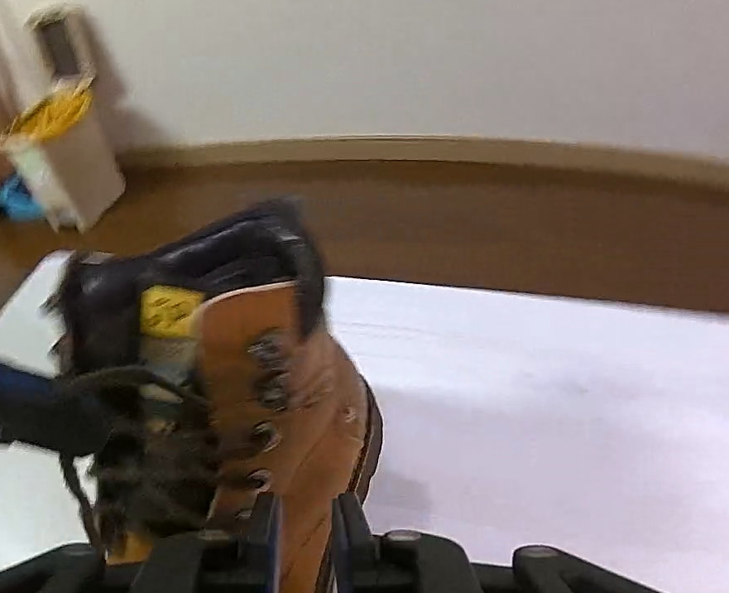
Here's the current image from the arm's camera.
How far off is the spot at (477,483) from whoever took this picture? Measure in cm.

32.2 cm

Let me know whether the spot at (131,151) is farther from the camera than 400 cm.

No

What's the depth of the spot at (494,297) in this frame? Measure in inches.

16.4 in

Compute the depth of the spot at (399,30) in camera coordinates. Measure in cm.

149.9 cm

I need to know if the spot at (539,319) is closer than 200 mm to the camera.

No

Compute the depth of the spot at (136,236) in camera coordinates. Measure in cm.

177.3 cm

